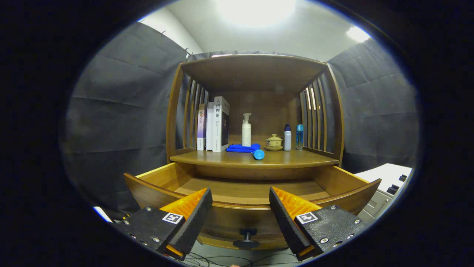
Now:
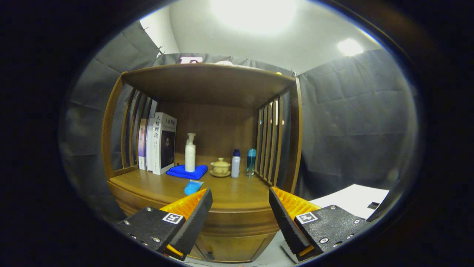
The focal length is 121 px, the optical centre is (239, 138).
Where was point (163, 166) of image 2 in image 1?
[222, 144]
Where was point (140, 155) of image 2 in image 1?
[200, 137]
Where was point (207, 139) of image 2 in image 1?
[258, 120]
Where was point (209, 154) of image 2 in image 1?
[260, 133]
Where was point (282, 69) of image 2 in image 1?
[308, 58]
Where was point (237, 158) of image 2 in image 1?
[289, 132]
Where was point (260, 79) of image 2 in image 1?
[299, 64]
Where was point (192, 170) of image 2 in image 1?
[249, 145]
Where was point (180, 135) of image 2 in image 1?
[233, 118]
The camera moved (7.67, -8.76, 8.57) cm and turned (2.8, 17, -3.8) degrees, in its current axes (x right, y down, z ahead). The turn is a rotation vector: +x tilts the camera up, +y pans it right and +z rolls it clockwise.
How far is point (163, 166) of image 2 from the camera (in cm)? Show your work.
Same point in image 1: (222, 144)
Lens distortion: too large to triangulate
Depth ≈ 41.3 cm
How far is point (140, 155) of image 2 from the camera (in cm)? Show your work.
Same point in image 1: (200, 137)
Lens distortion: too large to triangulate
Depth ≈ 37.2 cm
